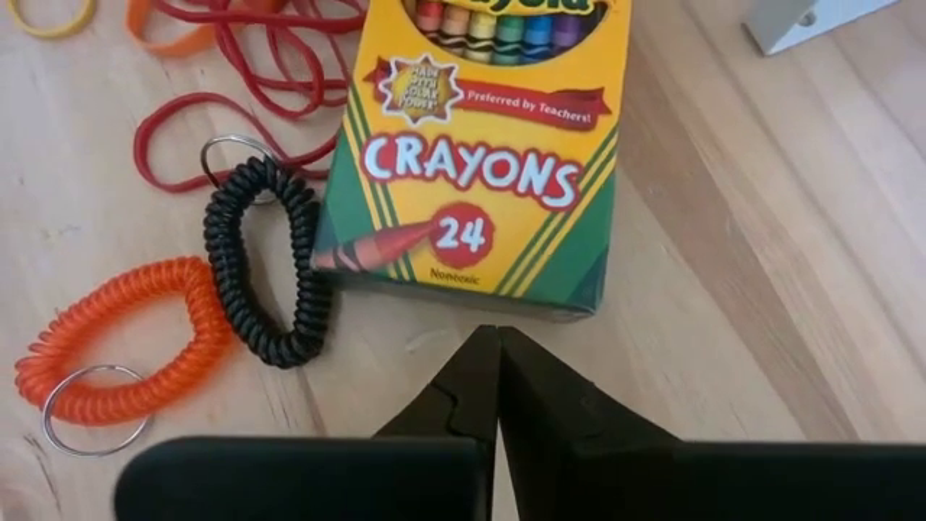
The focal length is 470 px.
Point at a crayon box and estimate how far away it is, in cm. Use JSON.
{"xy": [468, 210], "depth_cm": 11.7}
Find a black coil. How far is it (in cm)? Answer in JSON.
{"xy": [284, 349], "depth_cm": 13.5}
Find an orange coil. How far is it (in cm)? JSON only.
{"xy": [91, 405], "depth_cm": 13.2}
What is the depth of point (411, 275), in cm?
11.5
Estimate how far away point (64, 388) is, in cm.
13.5
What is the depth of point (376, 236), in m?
0.12
